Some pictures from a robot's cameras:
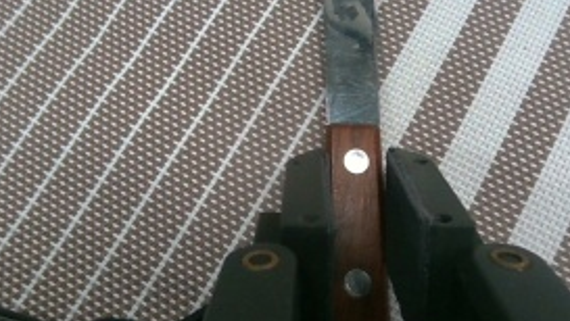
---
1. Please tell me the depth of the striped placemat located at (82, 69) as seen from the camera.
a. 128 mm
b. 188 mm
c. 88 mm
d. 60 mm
a.
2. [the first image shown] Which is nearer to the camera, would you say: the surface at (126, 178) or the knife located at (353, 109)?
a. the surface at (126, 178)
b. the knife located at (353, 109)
b.
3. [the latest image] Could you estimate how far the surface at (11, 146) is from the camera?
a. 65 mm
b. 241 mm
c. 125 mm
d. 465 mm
c.
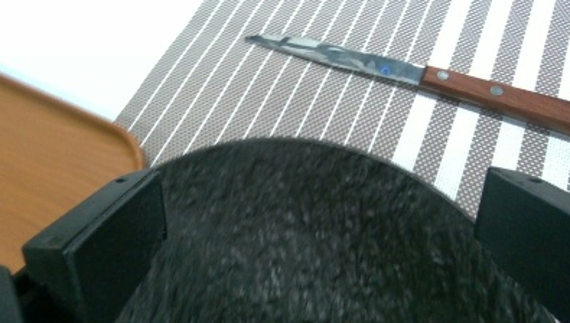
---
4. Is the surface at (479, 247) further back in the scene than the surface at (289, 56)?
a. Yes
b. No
b.
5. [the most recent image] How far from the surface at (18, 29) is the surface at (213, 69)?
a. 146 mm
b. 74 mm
a.
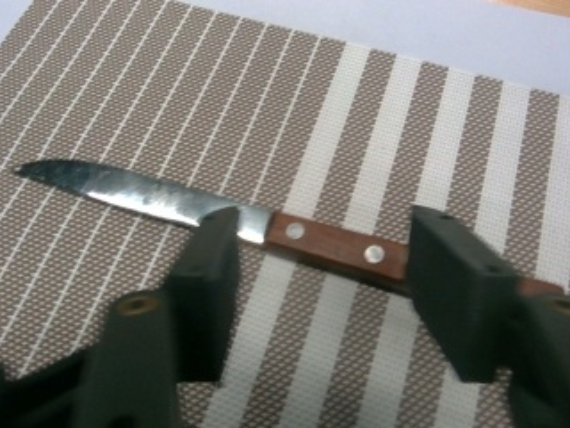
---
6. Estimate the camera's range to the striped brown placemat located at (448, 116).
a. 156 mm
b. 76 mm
a.
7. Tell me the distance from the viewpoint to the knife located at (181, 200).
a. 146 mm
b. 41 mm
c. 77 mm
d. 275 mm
a.
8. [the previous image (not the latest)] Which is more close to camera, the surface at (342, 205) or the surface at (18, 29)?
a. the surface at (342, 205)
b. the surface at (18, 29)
a.
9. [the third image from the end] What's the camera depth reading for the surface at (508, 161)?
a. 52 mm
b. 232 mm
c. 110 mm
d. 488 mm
c.
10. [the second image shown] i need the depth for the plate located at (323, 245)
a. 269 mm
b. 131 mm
b.
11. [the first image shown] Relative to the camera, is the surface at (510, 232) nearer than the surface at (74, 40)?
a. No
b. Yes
b.
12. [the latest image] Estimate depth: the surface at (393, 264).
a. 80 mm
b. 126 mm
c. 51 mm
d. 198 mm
b.
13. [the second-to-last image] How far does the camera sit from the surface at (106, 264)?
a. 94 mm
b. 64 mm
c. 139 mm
b.
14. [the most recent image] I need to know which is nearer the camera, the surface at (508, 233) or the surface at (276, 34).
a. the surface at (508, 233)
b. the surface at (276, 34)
a.
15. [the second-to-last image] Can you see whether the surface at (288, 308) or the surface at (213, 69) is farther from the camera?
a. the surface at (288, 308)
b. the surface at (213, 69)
b.
